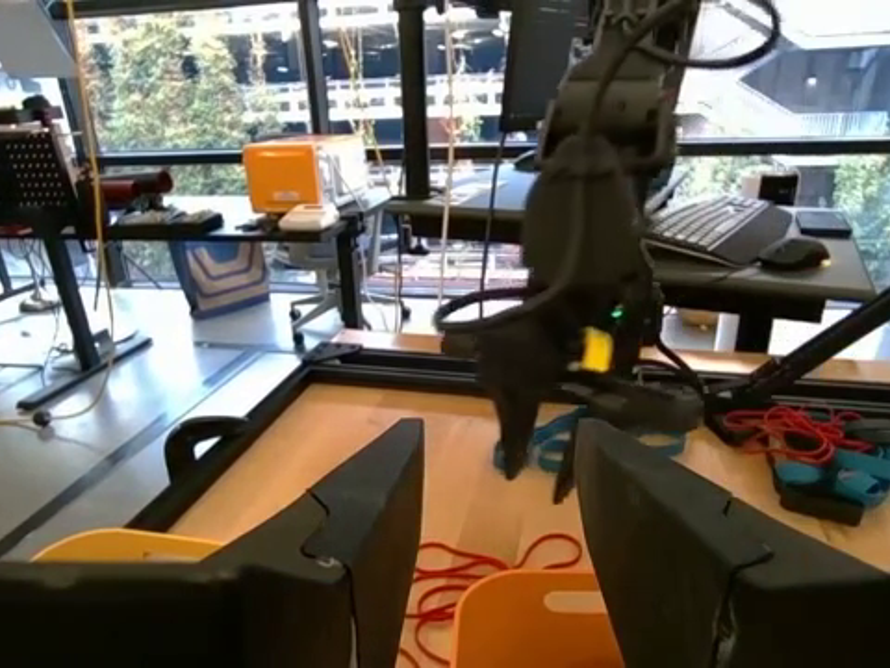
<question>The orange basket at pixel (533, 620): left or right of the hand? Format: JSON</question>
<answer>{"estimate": "right"}</answer>
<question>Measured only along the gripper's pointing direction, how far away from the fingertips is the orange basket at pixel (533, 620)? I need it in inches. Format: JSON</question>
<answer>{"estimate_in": 6.5}</answer>
